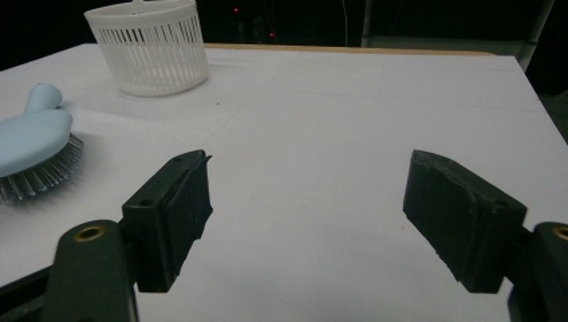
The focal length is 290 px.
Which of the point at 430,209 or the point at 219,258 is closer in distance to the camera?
the point at 430,209

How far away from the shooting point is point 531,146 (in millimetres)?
221

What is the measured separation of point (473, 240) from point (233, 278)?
4.62 inches

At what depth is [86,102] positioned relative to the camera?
36.4cm

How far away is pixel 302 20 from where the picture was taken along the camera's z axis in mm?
1762

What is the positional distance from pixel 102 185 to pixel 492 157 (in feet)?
0.976

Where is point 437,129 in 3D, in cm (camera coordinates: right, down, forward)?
(13.3, -2.7, 25.0)

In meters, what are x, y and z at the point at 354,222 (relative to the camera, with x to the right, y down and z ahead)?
(0.043, 0.037, 0.177)

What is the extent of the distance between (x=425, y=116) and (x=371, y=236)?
0.158 meters

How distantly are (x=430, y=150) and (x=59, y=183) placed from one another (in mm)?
296

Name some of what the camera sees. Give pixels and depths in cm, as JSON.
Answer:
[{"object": "hairbrush", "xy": [32, 144], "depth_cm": 19.5}, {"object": "basket", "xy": [149, 47], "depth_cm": 31.9}]

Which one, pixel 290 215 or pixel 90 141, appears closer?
pixel 290 215

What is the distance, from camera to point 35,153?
19.3cm

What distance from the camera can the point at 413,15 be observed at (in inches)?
58.41

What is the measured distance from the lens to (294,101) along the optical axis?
31.9cm

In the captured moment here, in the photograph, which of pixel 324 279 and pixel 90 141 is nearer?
pixel 324 279

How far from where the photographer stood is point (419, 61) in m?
0.388

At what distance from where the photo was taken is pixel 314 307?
5.41 inches
